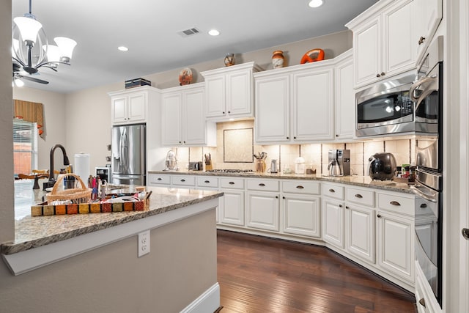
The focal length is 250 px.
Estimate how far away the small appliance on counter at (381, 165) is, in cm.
249.6
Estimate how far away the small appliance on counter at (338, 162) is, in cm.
321.5
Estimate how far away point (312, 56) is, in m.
3.572
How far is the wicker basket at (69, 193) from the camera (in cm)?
128.8
